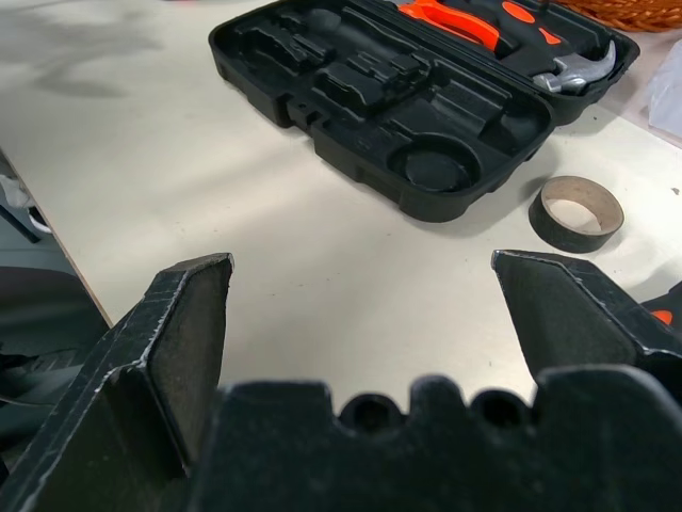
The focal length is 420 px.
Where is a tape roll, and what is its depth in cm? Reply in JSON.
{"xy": [581, 191], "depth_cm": 27.3}
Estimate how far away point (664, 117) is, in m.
0.341
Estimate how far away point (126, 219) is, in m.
0.246
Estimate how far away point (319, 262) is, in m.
0.236
